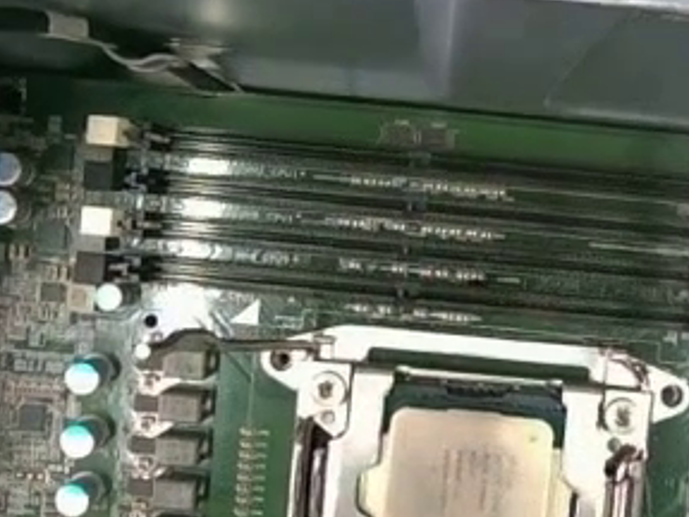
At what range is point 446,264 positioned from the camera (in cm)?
22.5

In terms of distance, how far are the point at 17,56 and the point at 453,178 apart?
0.102m

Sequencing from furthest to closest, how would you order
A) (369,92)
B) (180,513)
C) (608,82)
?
(180,513) → (369,92) → (608,82)

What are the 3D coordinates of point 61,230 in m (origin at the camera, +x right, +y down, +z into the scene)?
(-0.067, -0.007, 0.235)

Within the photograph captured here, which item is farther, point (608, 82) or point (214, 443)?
point (214, 443)

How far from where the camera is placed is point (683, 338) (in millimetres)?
222

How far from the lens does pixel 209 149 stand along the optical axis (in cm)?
22.9

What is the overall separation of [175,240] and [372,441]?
0.066m

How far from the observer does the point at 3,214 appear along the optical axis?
0.227 meters

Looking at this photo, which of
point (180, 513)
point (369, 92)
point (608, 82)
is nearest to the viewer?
point (608, 82)

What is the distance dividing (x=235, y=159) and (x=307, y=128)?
0.018 m

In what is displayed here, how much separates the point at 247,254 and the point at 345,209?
26 mm

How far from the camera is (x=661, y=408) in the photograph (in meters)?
0.222

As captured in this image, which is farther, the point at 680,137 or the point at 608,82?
the point at 680,137

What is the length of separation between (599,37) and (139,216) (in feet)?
0.394

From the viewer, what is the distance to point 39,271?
236 mm

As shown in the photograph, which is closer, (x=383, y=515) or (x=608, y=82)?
(x=608, y=82)

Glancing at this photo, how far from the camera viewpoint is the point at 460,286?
225 millimetres

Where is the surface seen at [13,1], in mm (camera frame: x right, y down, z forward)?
(-58, -46, 173)

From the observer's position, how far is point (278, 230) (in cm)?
22.8

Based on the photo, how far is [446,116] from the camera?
0.726ft

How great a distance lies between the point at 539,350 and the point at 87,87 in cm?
12.5

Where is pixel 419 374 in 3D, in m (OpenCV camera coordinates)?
(0.018, 0.027, 0.223)
